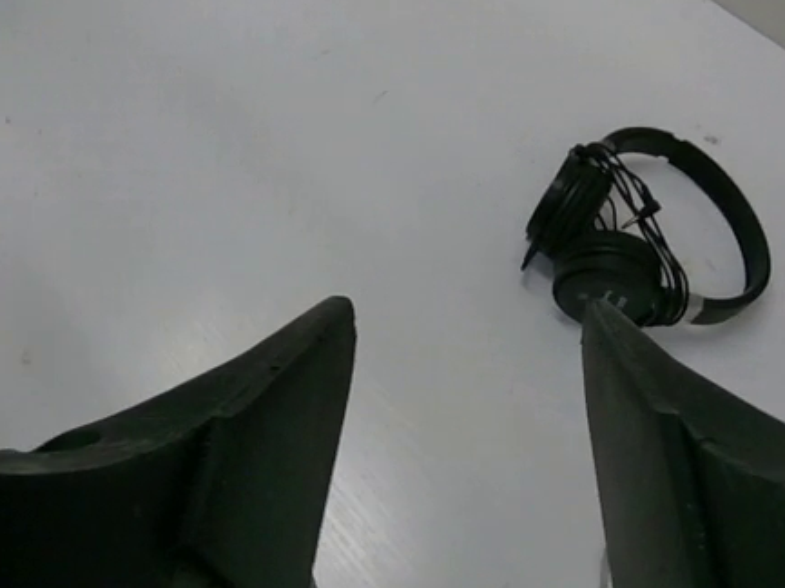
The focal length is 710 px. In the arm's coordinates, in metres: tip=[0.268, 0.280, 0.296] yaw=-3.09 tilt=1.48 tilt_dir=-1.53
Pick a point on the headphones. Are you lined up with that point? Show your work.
Headphones: at (615, 265)
Going straight down, the gripper lands at: (439, 561)
Error right in the picture ≈ 0.096 m
Error up in the picture ≈ 0.155 m
Picture right, in the arm's axes = (cos(yaw), sin(yaw)) = (cos(-3.09), sin(-3.09)) = (-0.999, -0.052)
Picture up, in the arm's axes = (-sin(yaw), cos(yaw)) = (0.052, -0.999)
Move = error right * picture right + error up * picture up = 0.096 * (-0.999, -0.052) + 0.155 * (0.052, -0.999) = (-0.088, -0.160) m
Target = tip + move = (0.268, 0.280) + (-0.088, -0.160) = (0.180, 0.120) m
Distance to move = sqrt((-0.088)^2 + (-0.160)^2) = 0.183 m
Lined up (within 0.02 m)? 0.183 >= 0.02, so no
